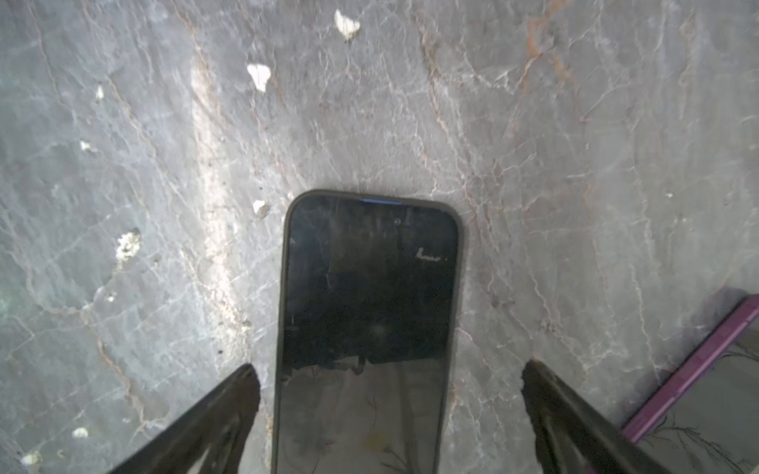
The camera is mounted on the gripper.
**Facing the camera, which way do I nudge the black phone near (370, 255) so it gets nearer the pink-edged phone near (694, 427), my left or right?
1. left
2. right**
1.

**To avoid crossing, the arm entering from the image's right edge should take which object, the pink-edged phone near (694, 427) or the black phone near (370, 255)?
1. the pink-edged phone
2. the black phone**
1.

